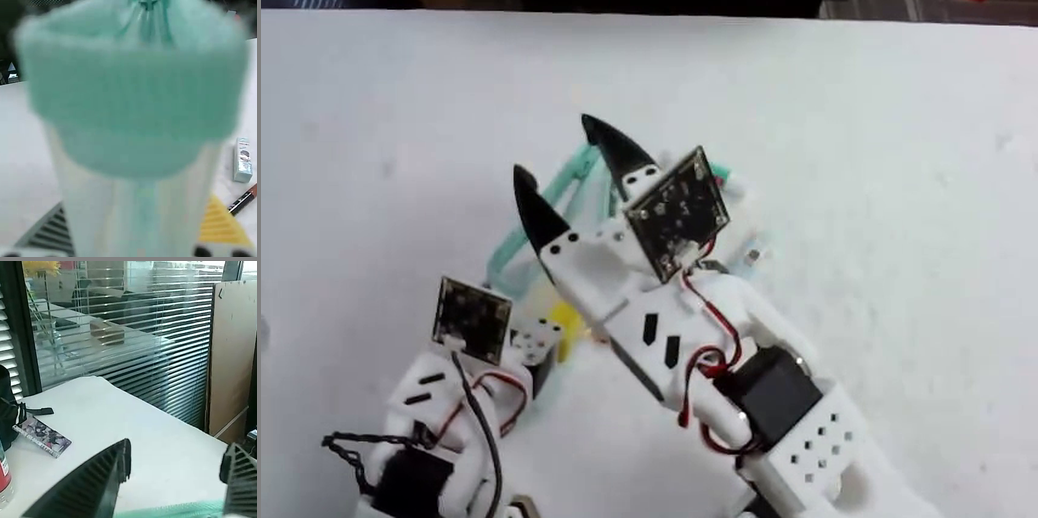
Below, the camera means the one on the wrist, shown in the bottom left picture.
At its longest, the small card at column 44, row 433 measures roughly 90 mm.
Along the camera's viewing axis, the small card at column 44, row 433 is 490 mm out.
